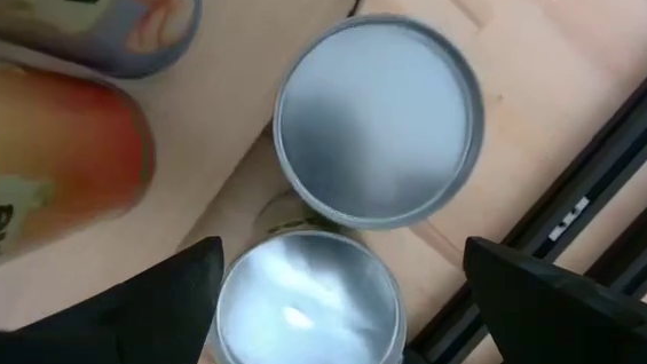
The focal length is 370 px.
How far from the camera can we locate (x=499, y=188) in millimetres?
221

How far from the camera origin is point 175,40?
14.9 cm

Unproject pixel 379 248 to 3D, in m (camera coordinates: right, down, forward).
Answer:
(0.033, 0.040, 0.222)

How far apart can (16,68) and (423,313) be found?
8.79 inches

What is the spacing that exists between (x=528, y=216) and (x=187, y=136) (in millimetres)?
195

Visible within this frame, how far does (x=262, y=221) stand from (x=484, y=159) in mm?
135

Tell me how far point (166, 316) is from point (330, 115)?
0.247 feet

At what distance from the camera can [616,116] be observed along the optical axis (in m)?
0.216

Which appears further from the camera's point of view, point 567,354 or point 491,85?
point 491,85

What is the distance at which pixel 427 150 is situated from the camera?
12.1 cm

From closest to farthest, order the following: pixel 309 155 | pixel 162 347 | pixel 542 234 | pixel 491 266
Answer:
pixel 162 347 → pixel 491 266 → pixel 309 155 → pixel 542 234

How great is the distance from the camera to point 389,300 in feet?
0.407

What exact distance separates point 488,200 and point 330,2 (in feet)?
0.471

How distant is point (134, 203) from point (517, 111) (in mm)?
211

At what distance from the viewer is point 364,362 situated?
0.125 m

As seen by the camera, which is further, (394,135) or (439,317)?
(439,317)

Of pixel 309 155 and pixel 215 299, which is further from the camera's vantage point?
pixel 309 155

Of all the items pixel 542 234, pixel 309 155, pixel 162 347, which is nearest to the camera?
pixel 162 347

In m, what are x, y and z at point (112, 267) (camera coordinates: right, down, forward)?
(-0.100, 0.040, 0.172)

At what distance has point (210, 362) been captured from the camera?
0.725 feet

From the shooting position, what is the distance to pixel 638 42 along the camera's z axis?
216 mm

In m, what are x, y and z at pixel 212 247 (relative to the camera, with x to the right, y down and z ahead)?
(-0.029, 0.017, 0.095)

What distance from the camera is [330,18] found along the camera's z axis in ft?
0.538
